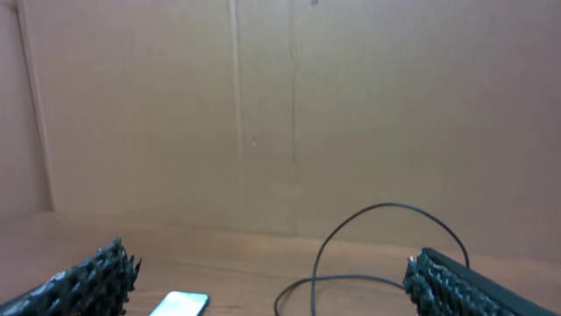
**the phone relative to the jaws, all three axes please
(Unit: millimetres) Answer in JSON. Positive means left and down and forward.**
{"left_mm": 156, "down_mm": 331, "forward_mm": 242}

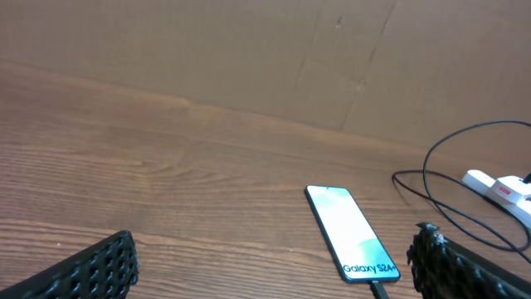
**the phone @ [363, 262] relative to the jaws, all three axes please
(Unit: millimetres) Answer in JSON. Count left and down and forward as positive.**
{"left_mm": -115, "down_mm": 183, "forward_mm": 154}

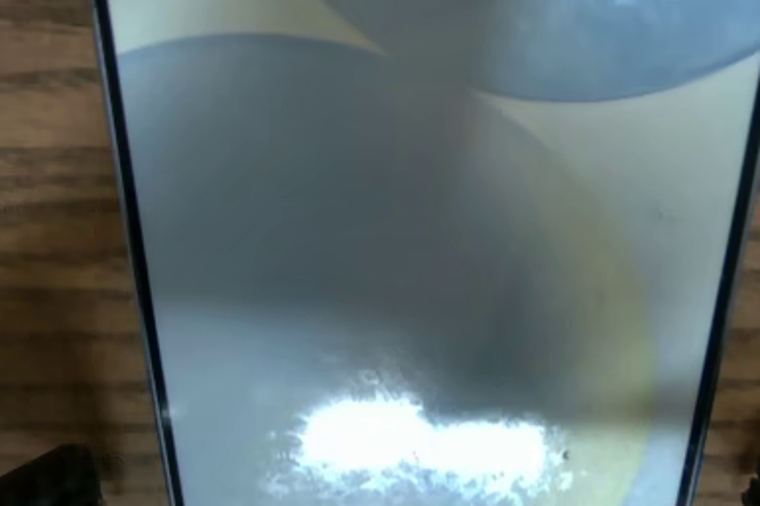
**the phone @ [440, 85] relative to the jaws, all three axes please
(Unit: millimetres) Answer in JSON. Count left and down and forward as positive.**
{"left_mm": -4, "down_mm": -57, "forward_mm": 5}

